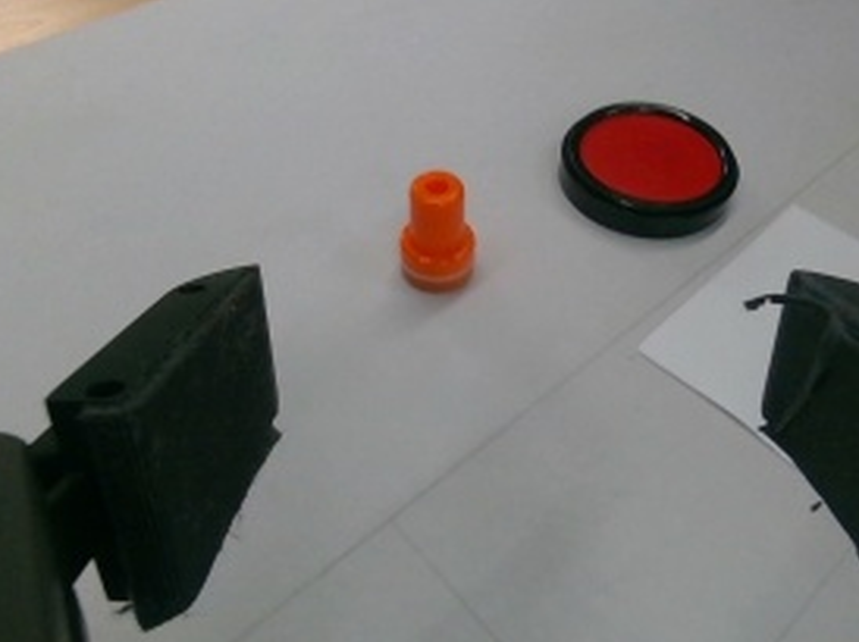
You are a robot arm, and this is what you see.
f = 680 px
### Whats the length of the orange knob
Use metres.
0.038

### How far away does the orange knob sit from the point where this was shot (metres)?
0.221

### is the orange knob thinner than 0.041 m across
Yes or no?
Yes.

